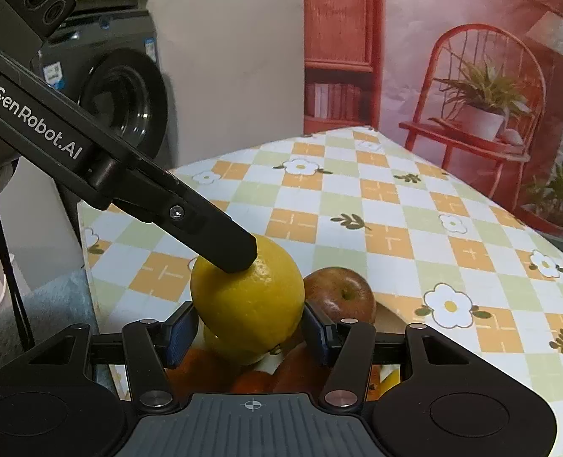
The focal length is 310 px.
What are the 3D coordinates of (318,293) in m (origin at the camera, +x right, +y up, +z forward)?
(0.024, -0.041, 0.196)

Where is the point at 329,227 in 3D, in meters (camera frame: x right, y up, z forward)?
(0.054, 0.001, 0.349)

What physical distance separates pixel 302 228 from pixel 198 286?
0.749 feet

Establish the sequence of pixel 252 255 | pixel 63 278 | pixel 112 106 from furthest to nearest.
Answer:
1. pixel 112 106
2. pixel 63 278
3. pixel 252 255

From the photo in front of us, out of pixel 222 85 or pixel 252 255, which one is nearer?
pixel 252 255

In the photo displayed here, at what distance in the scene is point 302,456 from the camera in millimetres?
41

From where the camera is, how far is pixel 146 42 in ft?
3.180

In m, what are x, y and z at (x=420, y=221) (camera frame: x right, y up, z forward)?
(0.175, 0.009, 0.367)

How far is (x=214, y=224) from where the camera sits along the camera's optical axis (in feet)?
0.345

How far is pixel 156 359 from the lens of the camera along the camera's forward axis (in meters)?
0.070

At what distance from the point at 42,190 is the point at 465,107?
4.073 ft

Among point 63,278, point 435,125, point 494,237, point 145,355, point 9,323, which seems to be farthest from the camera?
point 435,125

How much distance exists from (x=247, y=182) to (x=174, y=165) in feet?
3.396

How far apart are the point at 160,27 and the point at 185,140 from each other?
51.4 cm

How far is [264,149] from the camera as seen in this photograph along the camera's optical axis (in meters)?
0.513

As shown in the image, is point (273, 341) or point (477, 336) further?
point (477, 336)

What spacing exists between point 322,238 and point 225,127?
102.0 cm

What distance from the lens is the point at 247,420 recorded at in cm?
4.9

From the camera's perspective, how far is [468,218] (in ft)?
1.247

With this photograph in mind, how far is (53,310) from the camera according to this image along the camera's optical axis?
0.230 meters

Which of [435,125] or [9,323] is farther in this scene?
[435,125]

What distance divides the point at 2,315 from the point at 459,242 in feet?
1.657

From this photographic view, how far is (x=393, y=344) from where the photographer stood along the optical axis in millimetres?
90
